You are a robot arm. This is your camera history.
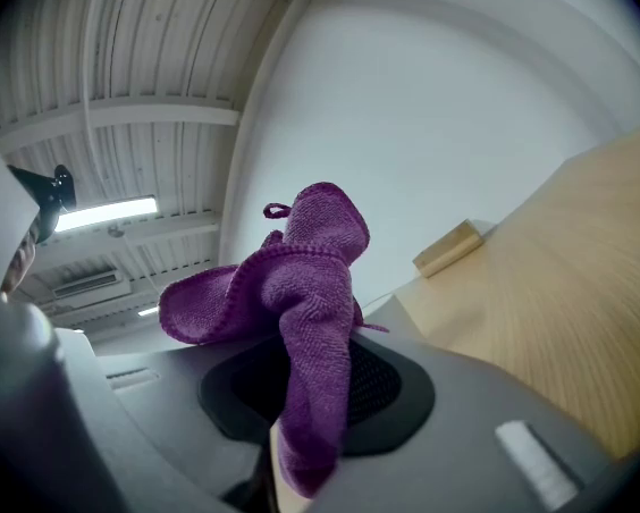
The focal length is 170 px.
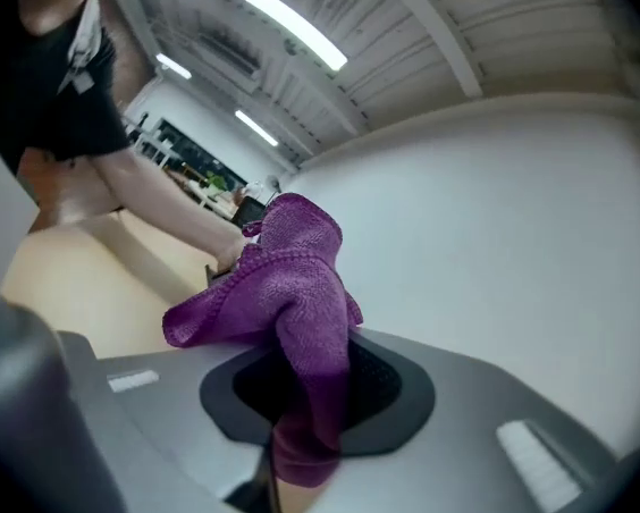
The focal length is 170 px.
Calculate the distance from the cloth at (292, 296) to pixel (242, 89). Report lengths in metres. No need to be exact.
roughly 4.18 metres
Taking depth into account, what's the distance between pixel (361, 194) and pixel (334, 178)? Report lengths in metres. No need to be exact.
roughly 0.75 metres
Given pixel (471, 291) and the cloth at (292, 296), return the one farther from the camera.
pixel (471, 291)
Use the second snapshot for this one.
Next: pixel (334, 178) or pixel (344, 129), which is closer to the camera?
pixel (334, 178)
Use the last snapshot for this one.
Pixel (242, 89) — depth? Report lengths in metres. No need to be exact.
roughly 2.28 metres
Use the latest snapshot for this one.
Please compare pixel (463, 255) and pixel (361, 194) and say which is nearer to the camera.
pixel (463, 255)
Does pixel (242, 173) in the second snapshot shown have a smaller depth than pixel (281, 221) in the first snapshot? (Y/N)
N
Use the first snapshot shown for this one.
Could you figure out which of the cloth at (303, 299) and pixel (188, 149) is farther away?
pixel (188, 149)
